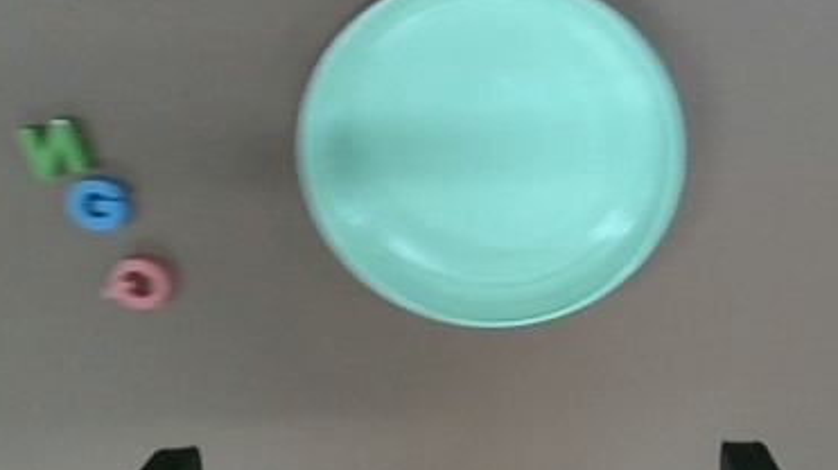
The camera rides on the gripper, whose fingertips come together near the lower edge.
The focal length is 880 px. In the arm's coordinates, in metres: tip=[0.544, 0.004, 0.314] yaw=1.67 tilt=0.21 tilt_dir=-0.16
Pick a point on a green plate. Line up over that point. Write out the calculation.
Green plate: pixel (493, 143)
Where the gripper would land: (525, 68)
Offset right in the image ≈ -0.018 m
Offset up in the image ≈ -0.041 m
Image right, in the arm's axes = (cos(yaw), sin(yaw)) = (cos(1.67), sin(1.67)) = (-0.099, 0.995)
Image up, in the arm's axes = (-sin(yaw), cos(yaw)) = (-0.995, -0.099)
Move = offset right * image right + offset up * image up = -0.018 * (-0.099, 0.995) + (-0.041) * (-0.995, -0.099) = (0.043, -0.014) m
Target = tip + move = (0.544, 0.004) + (0.043, -0.014) = (0.587, -0.010) m
Distance to move = sqrt(0.043^2 + (-0.014)^2) = 0.045 m
Lined up already (within 0.02 m)? 0.045 >= 0.02, so no
